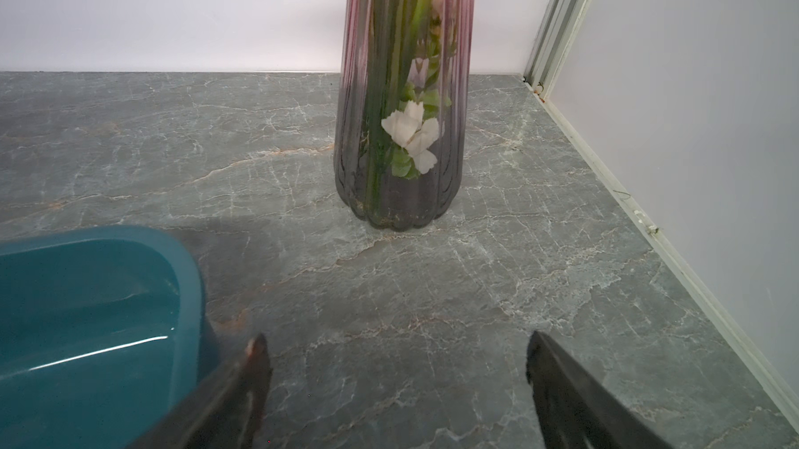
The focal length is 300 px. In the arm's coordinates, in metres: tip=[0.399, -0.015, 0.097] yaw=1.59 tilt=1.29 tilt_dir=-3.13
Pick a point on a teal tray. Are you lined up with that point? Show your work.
Teal tray: at (88, 325)
Going straight down, the gripper lands at: (392, 418)
Error right in the image ≈ -0.150 m
Error up in the image ≈ 0.026 m
Image right, in the arm's axes = (cos(yaw), sin(yaw)) = (cos(1.59), sin(1.59)) = (-0.019, 1.000)
Image up, in the arm's axes = (-sin(yaw), cos(yaw)) = (-1.000, -0.019)
Move = error right × image right + error up × image up = -0.150 × (-0.019, 1.000) + 0.026 × (-1.000, -0.019) = (-0.023, -0.150) m
Goal = tip + move = (0.399, -0.015) + (-0.023, -0.150) = (0.376, -0.165) m
Distance to move = √((-0.023)² + (-0.150)²) = 0.152 m
Lined up (within 0.02 m)? 0.152 ≥ 0.02, so no
